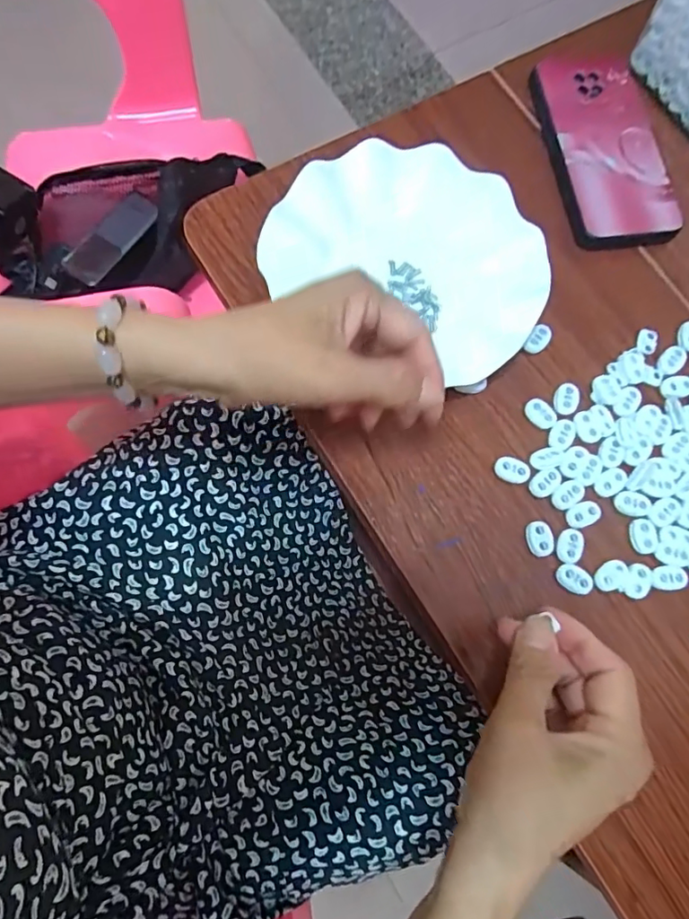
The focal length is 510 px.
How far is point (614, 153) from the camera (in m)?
0.387
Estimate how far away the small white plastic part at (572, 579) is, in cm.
32.3
